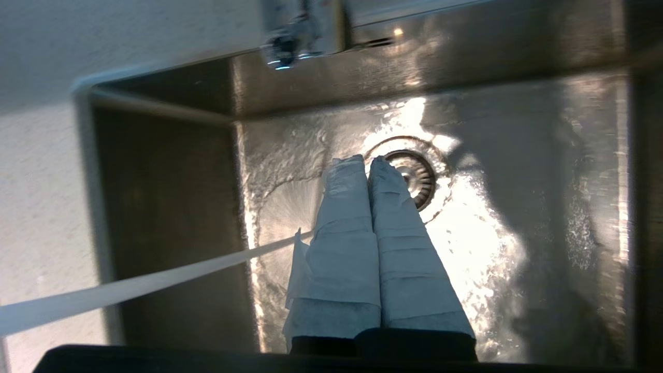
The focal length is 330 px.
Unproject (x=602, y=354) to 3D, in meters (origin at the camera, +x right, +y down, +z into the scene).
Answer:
(0.301, 0.187, 0.371)

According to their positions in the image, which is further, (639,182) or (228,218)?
(228,218)

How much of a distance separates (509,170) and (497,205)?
44 millimetres

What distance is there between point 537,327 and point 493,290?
0.205 feet

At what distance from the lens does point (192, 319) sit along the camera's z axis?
399 mm

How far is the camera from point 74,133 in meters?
0.304

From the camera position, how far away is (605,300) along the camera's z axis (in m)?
0.365

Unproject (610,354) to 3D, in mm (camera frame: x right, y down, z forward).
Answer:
(308, 186, 367)

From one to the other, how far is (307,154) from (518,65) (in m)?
0.276

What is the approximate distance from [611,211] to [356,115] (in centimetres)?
31.0

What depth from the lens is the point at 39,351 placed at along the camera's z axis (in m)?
0.339

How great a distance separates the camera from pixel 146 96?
34.5cm

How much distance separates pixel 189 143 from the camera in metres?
0.415

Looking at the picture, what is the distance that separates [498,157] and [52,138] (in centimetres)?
47.0

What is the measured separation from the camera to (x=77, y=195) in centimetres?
30.5

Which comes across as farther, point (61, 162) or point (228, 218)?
point (228, 218)

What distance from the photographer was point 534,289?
1.287ft

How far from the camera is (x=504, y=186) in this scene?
397 millimetres

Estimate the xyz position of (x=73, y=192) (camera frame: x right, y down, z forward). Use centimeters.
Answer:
(-24.2, 0.5, 30.7)

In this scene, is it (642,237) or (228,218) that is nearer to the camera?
(642,237)

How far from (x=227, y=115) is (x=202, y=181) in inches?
3.89
